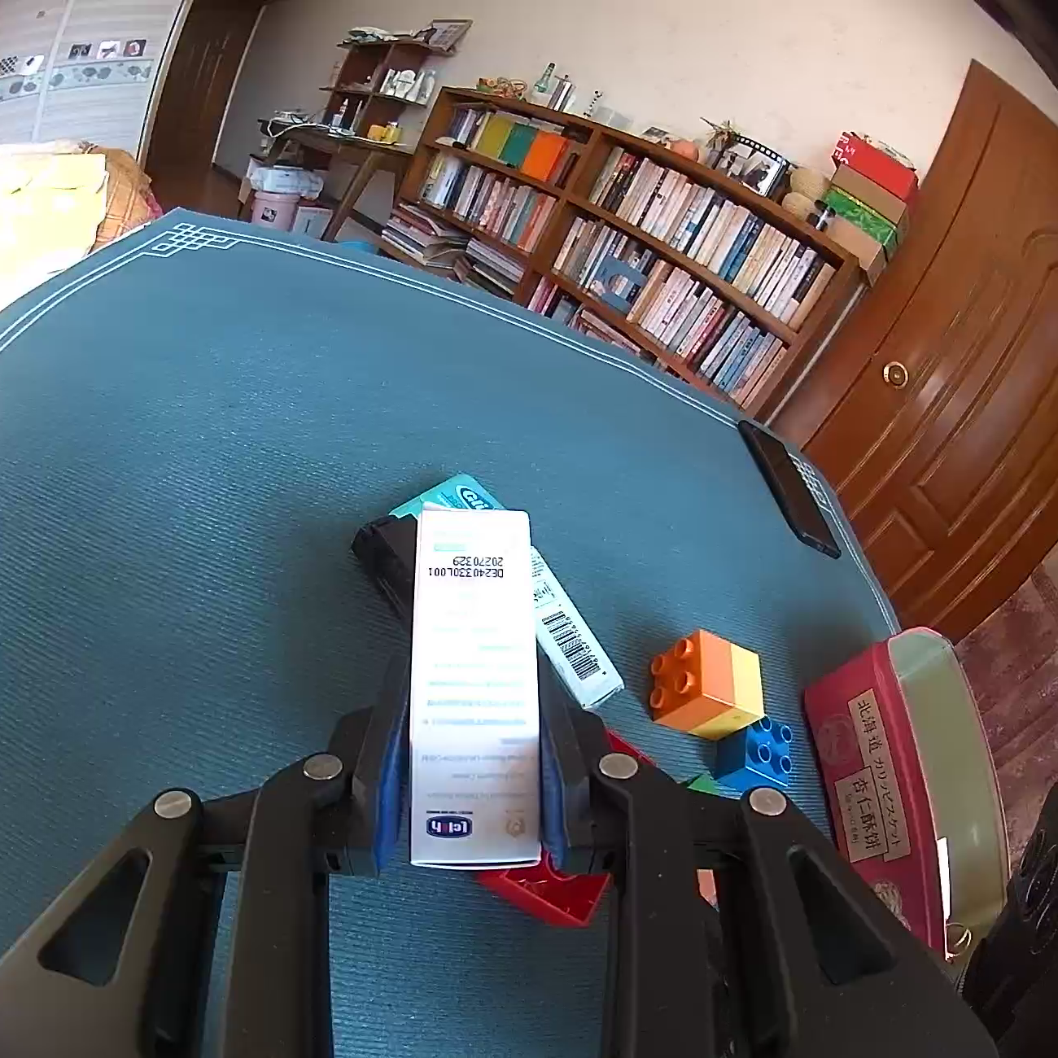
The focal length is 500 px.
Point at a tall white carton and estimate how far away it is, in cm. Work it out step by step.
Pixel: (473, 652)
Opposite edges: (410, 688), (538, 685)
Span in the image = √((538 - 410)² + (688 - 685)²) = 128 px
True span ≈ 2.5 cm
Depth = focal length · true span / span in the image = 500 · 2.5 / 128 = 9.8 cm
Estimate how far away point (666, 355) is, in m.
1.174
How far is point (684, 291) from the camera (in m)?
1.106
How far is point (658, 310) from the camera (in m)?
1.175
